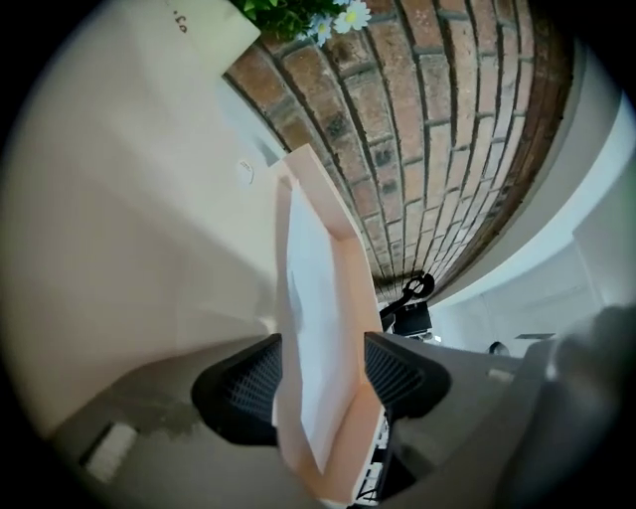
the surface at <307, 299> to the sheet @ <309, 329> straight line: 3.2cm
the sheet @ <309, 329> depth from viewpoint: 15.0cm
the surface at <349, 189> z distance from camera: 30.2cm
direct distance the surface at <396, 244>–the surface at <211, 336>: 56.8cm
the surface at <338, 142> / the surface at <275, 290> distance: 24.6cm
